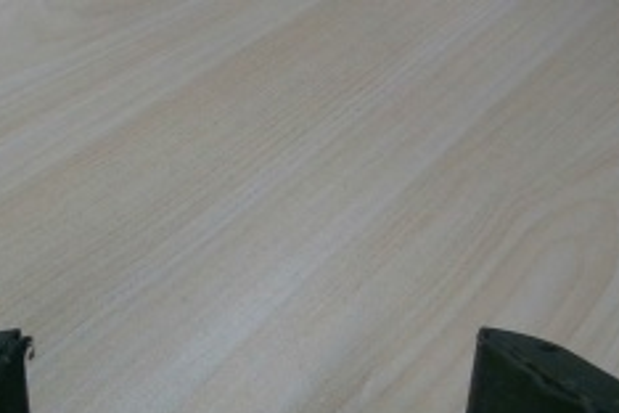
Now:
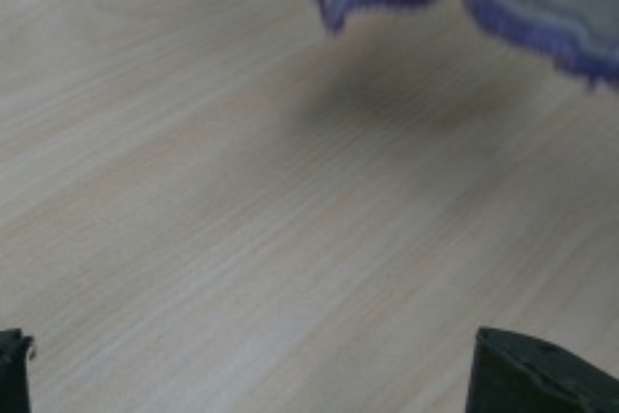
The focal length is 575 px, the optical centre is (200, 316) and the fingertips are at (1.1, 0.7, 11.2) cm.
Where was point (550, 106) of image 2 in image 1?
[500, 92]
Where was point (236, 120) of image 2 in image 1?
[186, 116]
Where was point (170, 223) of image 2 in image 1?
[118, 222]
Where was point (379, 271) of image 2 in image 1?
[328, 262]
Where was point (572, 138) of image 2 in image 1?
[523, 124]
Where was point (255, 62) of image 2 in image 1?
[205, 57]
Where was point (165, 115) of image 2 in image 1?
[114, 113]
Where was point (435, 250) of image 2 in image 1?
[384, 239]
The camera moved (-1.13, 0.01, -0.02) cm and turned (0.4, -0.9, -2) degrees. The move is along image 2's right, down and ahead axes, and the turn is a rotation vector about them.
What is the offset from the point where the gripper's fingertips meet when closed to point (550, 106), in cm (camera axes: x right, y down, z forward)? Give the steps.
In image 1: (500, 92)
Lens distortion: small
Corrected for the turn = (500, 92) rotated by (-0.4, 0.9, 2) degrees = (518, 106)
Shift in x = 518 - 550 = -32 px
Pixels from centre = 518 - 200 = 318 px
Depth = (focal length * move right - pixels from centre * move ahead) / shift = (575 * (-1.13) - 318 * (-0.02)) / (-32) = (-649.75 - (-6.36)) / (-32) = -643.39 / (-32) = 20.1 cm
Right of the camera ≈ 12.4 cm
Down from the camera ≈ -7.4 cm
From the fingertips = (right, down, depth) - fingertips = (12.4, -7.4, 20.1) - (1.1, 0.7, 11.2) = (11.3, -8.1, 8.9) cm
Would closing now pinch that exact spot? no
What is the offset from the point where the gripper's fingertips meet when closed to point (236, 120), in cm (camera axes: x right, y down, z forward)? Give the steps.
In image 1: (186, 116)
Lens distortion: small
Corrected for the turn = (186, 116) rotated by (-0.4, 0.9, 2) degrees = (202, 120)
Shift in x = 202 - 236 = -34 px
Pixels from centre = 202 - 200 = 2 px
Depth = (focal length * move right - pixels from centre * move ahead) / shift = (575 * (-1.13) - 2 * (-0.02)) / (-34) = (-649.75 - (-0.04)) / (-34) = -649.71 / (-34) = 19.1 cm
Right of the camera = (x - centre x) * depth / focal length = (236 - 200) * 19.1 / 575 = 1.2 cm
Down from the camera = (y - centre y) * depth / focal length = (120 - 316) * 19.1 / 575 = -6.5 cm
From the fingertips = (right, down, depth) - fingertips = (1.2, -6.5, 19.1) - (1.1, 0.7, 11.2) = (0.1, -7.2, 7.9) cm
Would closing now pinch that exact spot? no
